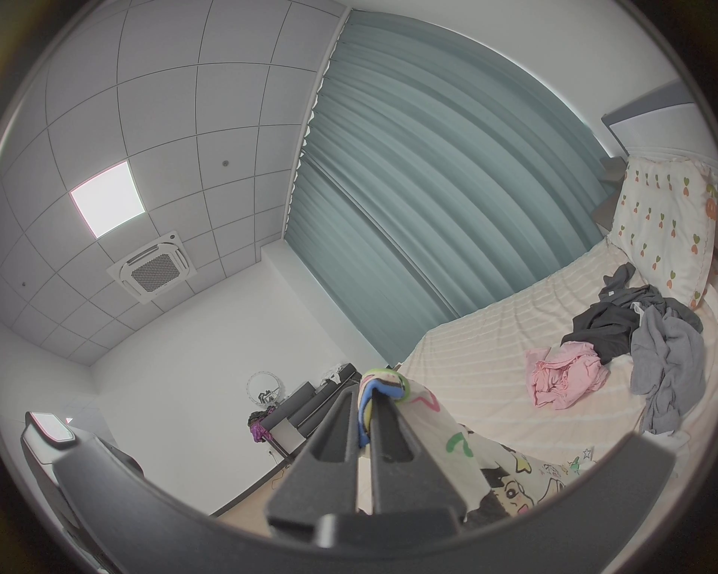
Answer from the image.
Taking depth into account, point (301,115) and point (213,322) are 310cm apart.
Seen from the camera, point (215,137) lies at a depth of 121cm.
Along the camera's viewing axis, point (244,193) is 200cm out.
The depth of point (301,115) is 161cm.
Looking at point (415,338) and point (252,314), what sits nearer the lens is point (415,338).
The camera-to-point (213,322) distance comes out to 260cm.
